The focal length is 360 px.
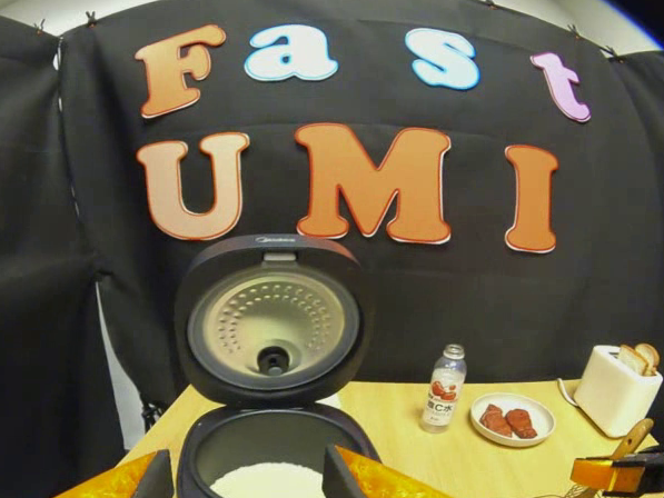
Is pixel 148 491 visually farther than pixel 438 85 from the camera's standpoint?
No

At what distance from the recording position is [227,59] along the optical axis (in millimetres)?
827

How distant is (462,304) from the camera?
0.808m

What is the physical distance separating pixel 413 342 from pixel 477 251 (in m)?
0.293

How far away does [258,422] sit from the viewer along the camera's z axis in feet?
1.362

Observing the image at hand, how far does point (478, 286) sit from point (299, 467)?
598 millimetres

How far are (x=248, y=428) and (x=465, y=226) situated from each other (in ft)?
2.162

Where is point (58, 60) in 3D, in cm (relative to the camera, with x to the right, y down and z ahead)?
(-84.4, -83.2, 80.7)

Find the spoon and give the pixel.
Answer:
[631, 437]

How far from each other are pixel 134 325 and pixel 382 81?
1100 millimetres

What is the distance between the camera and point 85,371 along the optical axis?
2.769 feet

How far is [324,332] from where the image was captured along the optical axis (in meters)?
0.430

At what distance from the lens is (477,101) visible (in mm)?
754

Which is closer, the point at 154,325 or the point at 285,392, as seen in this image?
the point at 285,392

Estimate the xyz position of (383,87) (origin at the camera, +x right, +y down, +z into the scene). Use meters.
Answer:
(0.151, -0.450, 0.791)

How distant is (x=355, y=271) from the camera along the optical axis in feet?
1.229

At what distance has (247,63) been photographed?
82.4 centimetres

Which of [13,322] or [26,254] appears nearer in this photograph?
[13,322]
